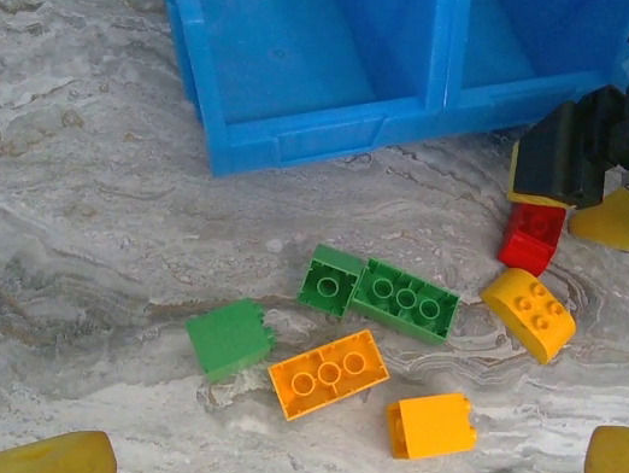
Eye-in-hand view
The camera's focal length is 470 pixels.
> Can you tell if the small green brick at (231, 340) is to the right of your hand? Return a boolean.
False
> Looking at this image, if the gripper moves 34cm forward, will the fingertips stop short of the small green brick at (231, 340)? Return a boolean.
False
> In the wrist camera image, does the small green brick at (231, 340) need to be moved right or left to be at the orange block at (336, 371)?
Right.
